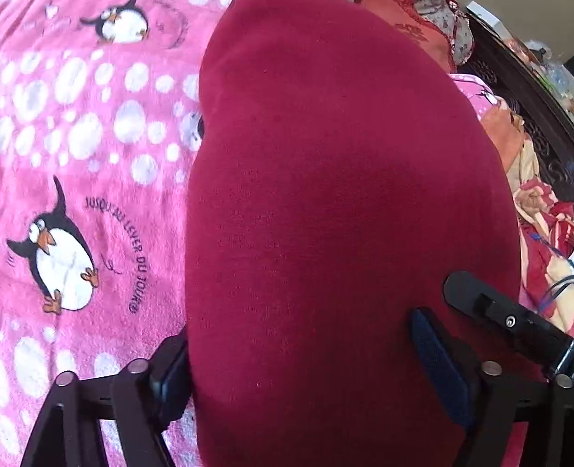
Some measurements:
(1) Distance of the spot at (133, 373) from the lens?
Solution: 6.5 centimetres.
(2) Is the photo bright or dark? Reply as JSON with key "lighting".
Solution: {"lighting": "bright"}
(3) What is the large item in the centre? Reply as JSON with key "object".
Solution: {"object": "dark red cloth item"}
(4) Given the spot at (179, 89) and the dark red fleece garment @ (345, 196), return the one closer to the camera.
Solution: The dark red fleece garment @ (345, 196).
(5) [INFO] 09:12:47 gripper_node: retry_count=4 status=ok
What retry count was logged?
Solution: The logged retry count was 4.
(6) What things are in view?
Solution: A dark red cloth item, pink fabric with penguins and white dots, black gripper parts and some other patterned fabrics are in view.
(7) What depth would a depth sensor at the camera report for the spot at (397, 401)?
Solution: 8.5 centimetres.
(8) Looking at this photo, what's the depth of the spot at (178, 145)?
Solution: 13.3 centimetres.
